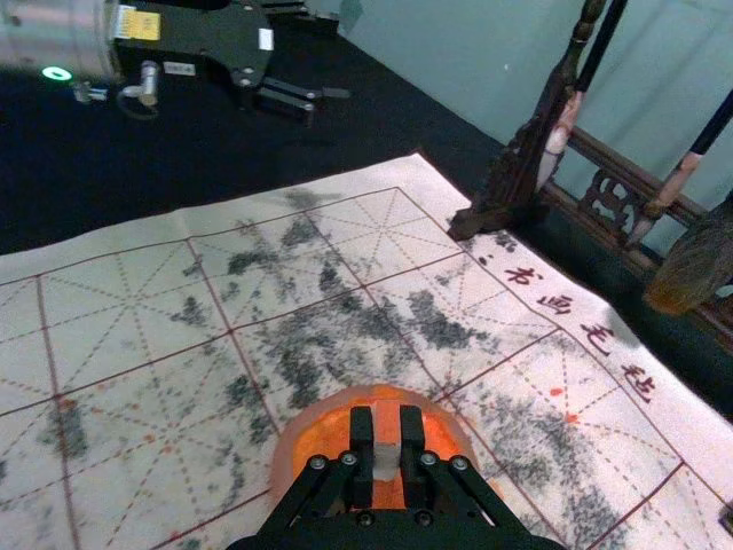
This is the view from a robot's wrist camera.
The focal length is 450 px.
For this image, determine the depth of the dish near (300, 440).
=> It's roughly 22.2 cm from the lens.
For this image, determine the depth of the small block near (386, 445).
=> It's roughly 15.1 cm from the lens.
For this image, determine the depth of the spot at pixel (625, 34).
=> It's roughly 37.0 cm from the lens.
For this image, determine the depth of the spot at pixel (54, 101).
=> It's roughly 47.1 cm from the lens.
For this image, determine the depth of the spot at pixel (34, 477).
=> It's roughly 21.4 cm from the lens.
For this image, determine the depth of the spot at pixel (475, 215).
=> It's roughly 36.2 cm from the lens.
